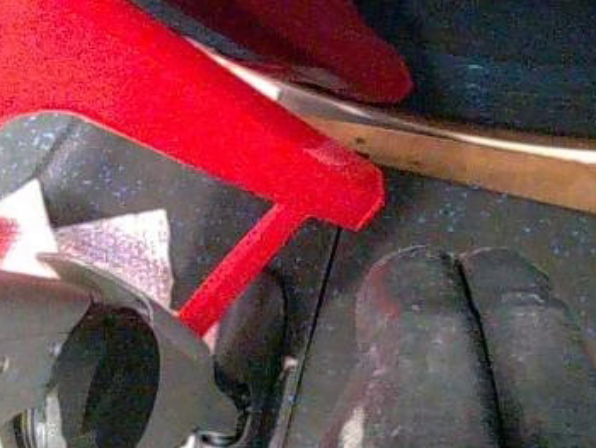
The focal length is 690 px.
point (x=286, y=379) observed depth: 25.7 inches.
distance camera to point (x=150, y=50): 13.2 inches.
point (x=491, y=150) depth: 25.8 inches.
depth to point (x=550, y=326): 2.7 inches.
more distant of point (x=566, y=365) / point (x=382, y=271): Point (x=382, y=271).
